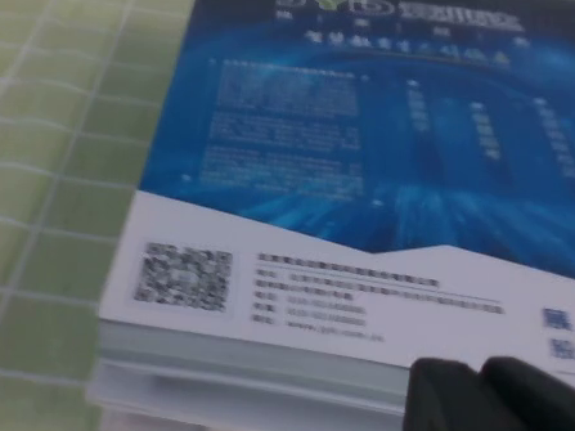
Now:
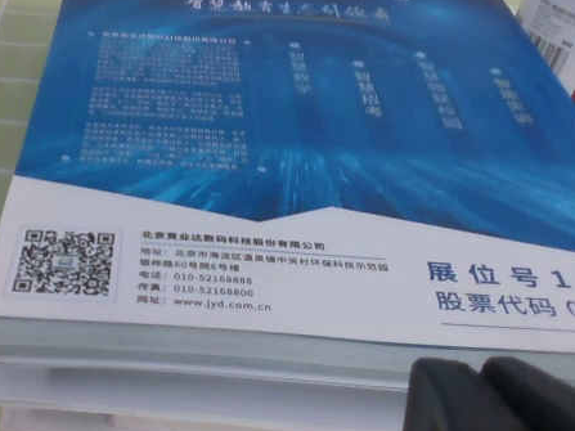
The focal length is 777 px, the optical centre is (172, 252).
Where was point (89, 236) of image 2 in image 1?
[207, 253]
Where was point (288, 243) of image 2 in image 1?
[402, 277]
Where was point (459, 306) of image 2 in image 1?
[573, 355]
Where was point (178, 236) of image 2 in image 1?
[293, 260]
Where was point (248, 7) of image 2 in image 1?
[367, 43]
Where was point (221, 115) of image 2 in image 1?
[338, 147]
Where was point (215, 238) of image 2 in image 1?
[329, 266]
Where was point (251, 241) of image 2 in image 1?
[365, 272]
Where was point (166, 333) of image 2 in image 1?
[276, 353]
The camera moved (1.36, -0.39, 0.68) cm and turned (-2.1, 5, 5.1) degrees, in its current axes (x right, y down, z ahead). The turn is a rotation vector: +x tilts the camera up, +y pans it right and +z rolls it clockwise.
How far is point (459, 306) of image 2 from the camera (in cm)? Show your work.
In image 1: (573, 355)
Lens distortion: small
Without the rotation = (573, 355) rotated by (2.1, -5, -5.1) degrees = (495, 291)
Shift in x = 495 − 459 = 36 px
Pixels from centre = 495 − 172 = 323 px
Depth = (focal length × move right − pixels from centre × move ahead) / shift = (777 × 1.36 − 323 × 0.68) / 36 = (1056.72 − 219.64) / 36 = 837.08 / 36 = 23.3 cm
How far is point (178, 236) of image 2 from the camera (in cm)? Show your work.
In image 1: (293, 260)
Lens distortion: small
Without the rotation = (293, 260) rotated by (2.1, -5, -5.1) degrees = (223, 224)
Shift in x = 223 − 178 = 45 px
Pixels from centre = 223 − 172 = 51 px
Depth = (focal length × move right − pixels from centre × move ahead) / shift = (777 × 1.36 − 51 × 0.68) / 45 = (1056.72 − 34.68) / 45 = 1022.04 / 45 = 22.7 cm
